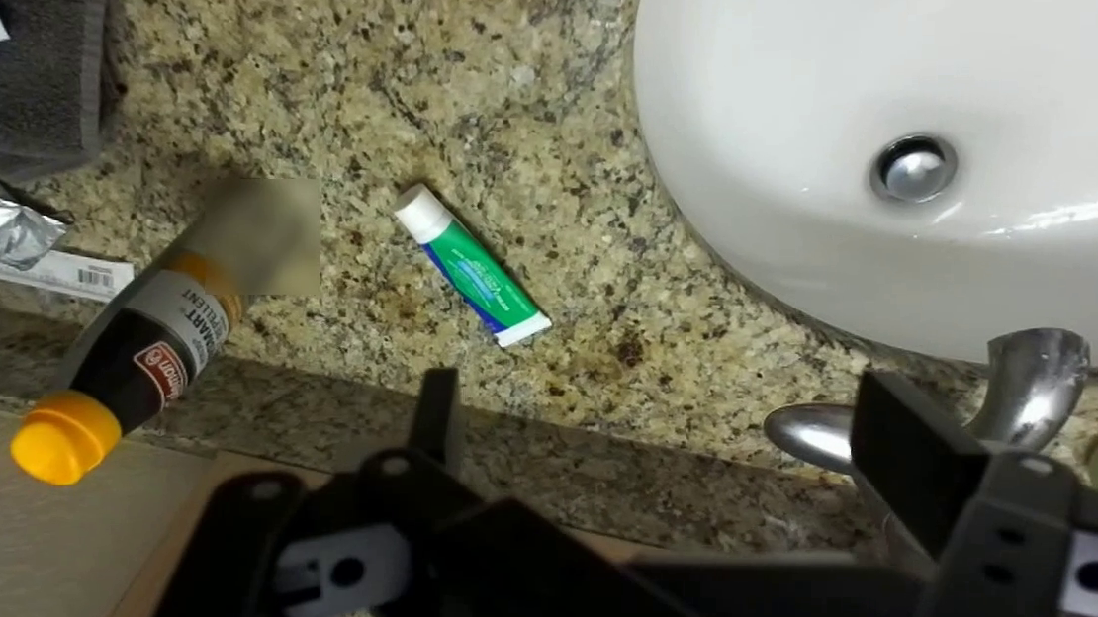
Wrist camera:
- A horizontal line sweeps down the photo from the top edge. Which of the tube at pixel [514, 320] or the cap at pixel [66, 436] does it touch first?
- The tube
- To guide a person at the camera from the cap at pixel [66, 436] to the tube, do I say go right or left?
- Right
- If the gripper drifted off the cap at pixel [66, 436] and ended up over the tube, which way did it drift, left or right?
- Right
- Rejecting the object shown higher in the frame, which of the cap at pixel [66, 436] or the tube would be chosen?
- The cap
